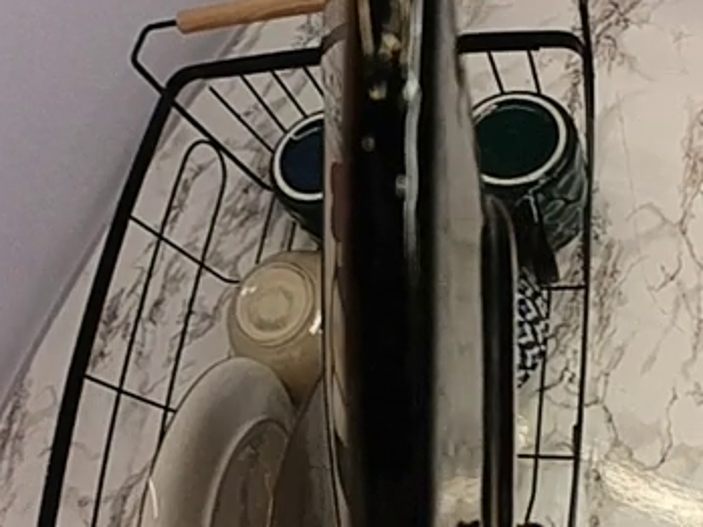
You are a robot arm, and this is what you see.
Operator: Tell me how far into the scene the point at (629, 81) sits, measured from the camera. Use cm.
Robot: I'd say 51.9 cm.
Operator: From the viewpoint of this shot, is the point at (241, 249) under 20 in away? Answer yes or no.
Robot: No
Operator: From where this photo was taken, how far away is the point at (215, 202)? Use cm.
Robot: The depth is 63.1 cm.
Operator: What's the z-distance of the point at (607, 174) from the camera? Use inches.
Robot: Looks like 19.5 in.
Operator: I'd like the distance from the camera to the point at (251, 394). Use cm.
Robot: The depth is 38.5 cm.
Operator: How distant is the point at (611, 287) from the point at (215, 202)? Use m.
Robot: The distance is about 0.363 m.
